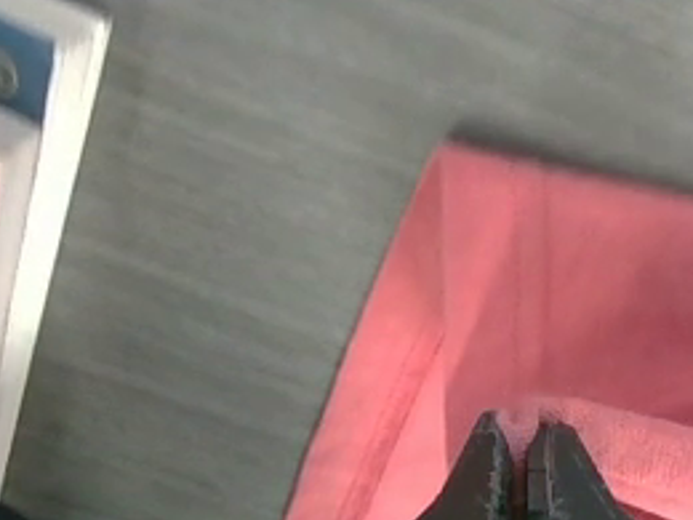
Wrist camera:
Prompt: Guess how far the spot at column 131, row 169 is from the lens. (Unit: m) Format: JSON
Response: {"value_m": 0.233}

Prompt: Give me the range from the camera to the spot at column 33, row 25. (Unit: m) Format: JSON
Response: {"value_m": 0.201}

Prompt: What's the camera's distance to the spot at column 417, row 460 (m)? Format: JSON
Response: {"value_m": 0.245}

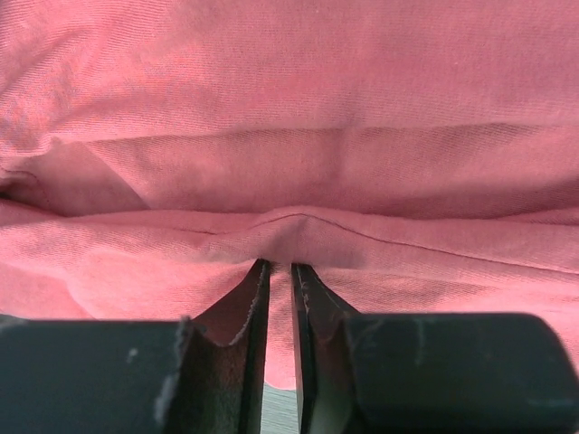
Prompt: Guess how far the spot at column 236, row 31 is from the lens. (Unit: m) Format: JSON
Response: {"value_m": 0.094}

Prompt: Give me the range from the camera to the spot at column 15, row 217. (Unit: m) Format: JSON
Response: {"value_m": 0.143}

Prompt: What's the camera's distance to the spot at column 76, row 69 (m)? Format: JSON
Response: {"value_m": 0.110}

